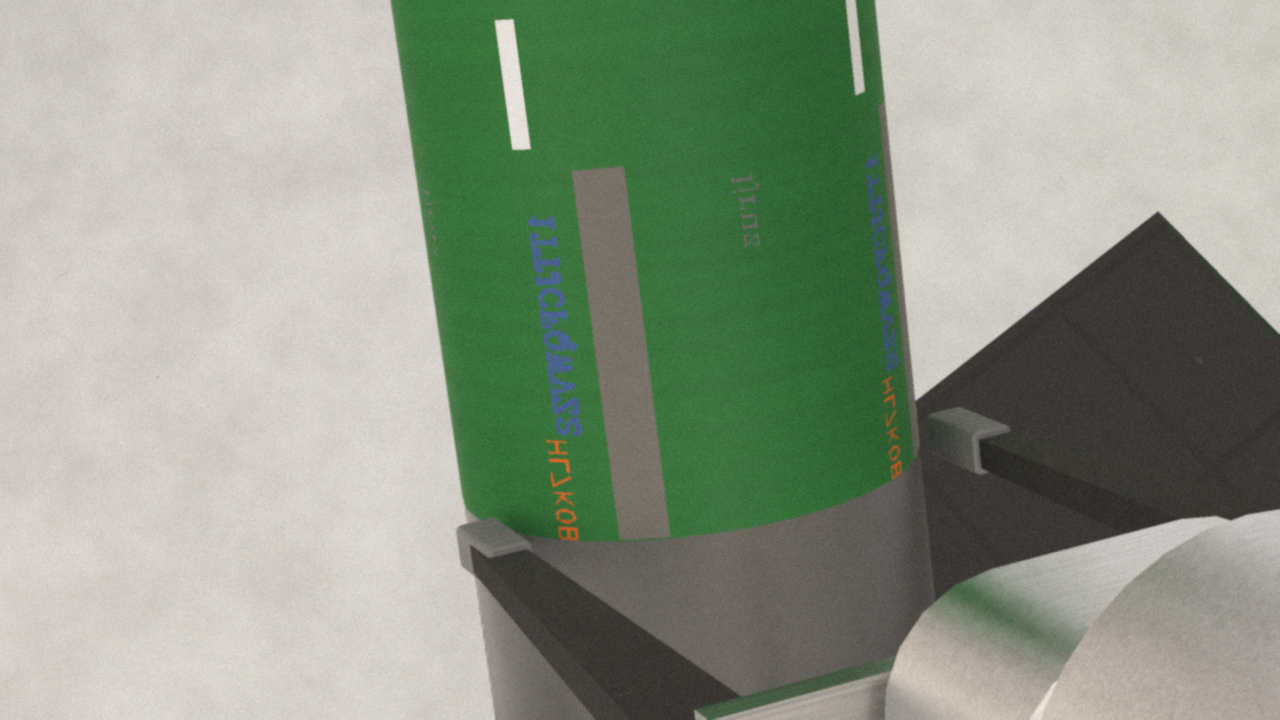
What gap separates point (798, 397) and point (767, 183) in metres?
0.04

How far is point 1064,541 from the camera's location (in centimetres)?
65.0

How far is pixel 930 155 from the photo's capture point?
1.50m

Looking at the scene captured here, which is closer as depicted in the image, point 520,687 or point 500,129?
point 500,129

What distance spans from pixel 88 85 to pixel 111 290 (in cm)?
13.2

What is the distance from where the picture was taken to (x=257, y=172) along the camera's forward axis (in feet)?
4.90

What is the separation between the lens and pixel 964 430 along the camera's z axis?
491 millimetres

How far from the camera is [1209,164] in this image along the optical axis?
1493mm

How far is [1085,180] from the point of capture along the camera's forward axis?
1490mm

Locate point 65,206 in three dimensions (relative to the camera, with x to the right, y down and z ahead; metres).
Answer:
(-0.326, -0.087, 1.486)

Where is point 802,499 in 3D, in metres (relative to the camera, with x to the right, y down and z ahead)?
(0.029, 0.025, 0.464)

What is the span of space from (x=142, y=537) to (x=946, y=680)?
111.1 cm

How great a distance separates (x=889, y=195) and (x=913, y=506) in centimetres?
5.8

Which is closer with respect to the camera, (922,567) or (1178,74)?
(922,567)

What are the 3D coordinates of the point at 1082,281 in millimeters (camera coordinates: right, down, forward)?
(114, -20, 677)

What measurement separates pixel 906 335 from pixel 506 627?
0.09m

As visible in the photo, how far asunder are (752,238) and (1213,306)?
0.845ft

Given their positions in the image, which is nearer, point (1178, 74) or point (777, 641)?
point (777, 641)

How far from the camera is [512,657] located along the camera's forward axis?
0.49m

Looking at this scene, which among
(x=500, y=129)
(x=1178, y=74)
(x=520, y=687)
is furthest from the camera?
(x=1178, y=74)

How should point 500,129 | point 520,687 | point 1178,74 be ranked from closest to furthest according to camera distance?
point 500,129, point 520,687, point 1178,74

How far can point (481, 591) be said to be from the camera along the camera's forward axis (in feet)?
1.63

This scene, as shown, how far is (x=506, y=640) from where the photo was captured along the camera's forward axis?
48.8 centimetres
